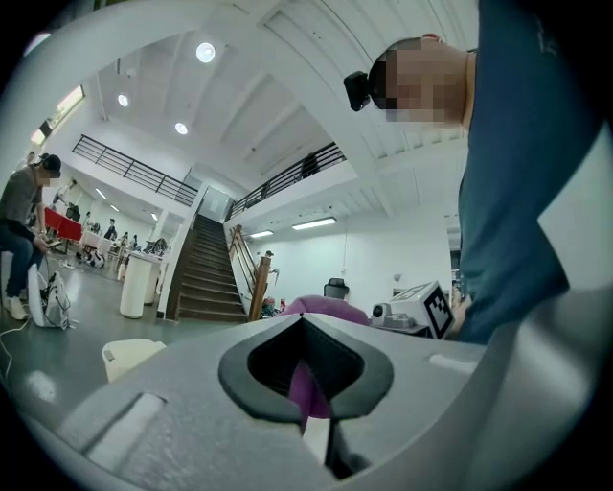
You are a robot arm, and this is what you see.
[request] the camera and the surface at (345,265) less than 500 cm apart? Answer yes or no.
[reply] yes
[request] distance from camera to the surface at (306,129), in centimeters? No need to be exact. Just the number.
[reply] 415
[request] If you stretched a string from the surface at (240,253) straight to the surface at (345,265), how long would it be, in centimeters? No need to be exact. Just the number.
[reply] 272
